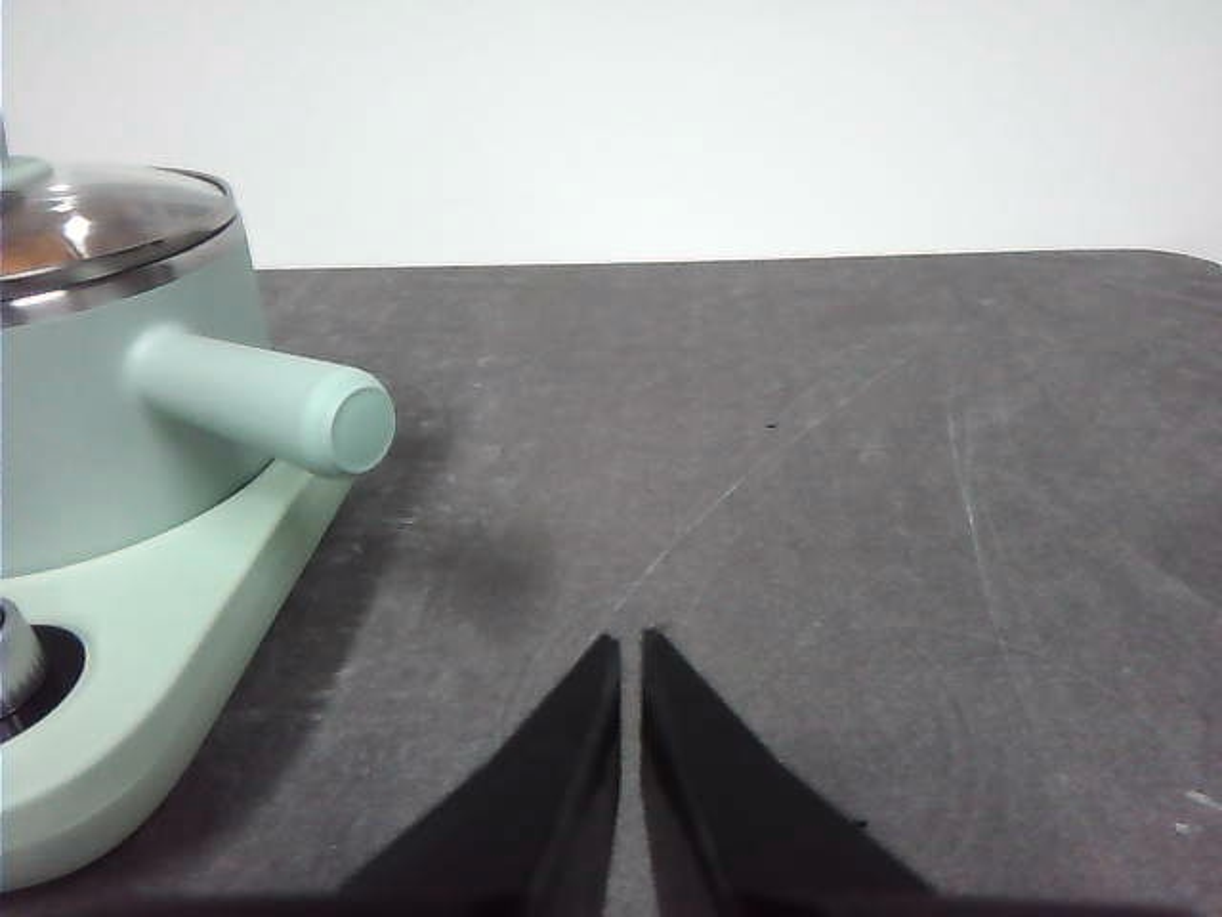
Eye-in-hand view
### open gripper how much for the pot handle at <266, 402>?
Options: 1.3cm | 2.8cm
2.8cm

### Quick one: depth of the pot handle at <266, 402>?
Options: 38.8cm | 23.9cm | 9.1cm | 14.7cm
23.9cm

